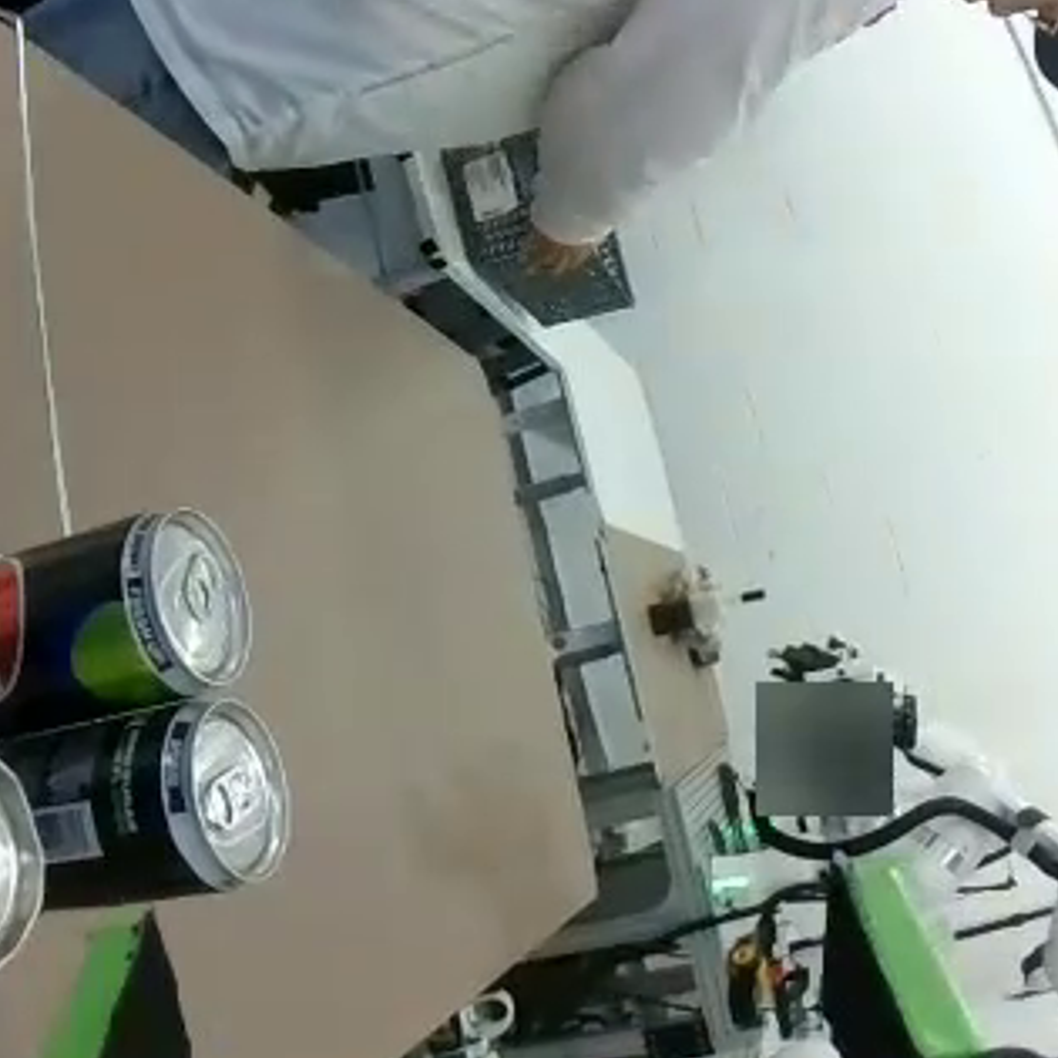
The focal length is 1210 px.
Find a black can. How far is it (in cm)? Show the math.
Pixel: (159, 804)
Opposite edges: (133, 717), (170, 894)
Span in pixels = sqrt((170 - 133)^2 + (894 - 717)^2) = 181 px
Physical span: about 5.2 cm
Distance from the camera = focal length * physical span / span in pixels = 1210 * 5.2 / 181 = 34.8 cm
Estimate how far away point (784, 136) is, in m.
4.871
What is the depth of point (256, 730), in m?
0.362
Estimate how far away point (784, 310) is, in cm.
484.1
